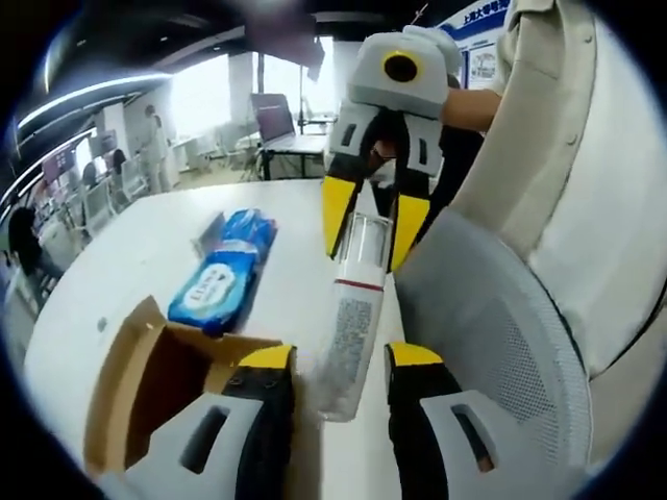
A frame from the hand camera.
### I'd like to know which is nearer the camera: the blue soft pack at column 222, row 273 or the spot at pixel column 210, row 109.
blue soft pack at column 222, row 273

### Of the spot at pixel column 205, row 380 and the spot at pixel column 419, row 370, which lies nearer to the camera?
spot at pixel column 419, row 370

### The spot at pixel column 242, row 220 — depth, in centimetres?
42.3

### What distance separates the spot at pixel column 231, row 179 from the camera, in centimetres?
301.2

### Need to know if the spot at pixel column 204, row 106 is further from the camera than the spot at pixel column 296, row 186. True or false?
True.

### Estimate how far the spot at pixel column 205, row 380 lies from the spot at pixel column 231, row 179 in the physical scene. [centimetres]
342.4

### What distance is there between the blue soft pack at column 222, row 273 and the spot at pixel column 419, row 370, in centimetres?
34.8

